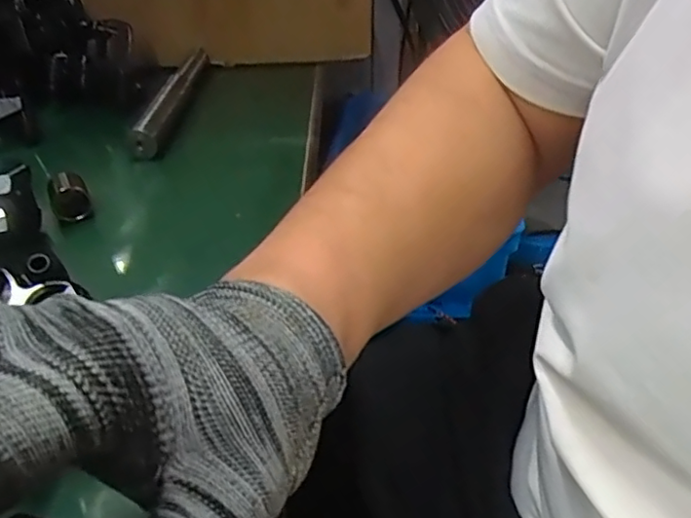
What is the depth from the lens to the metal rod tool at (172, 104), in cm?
52.7
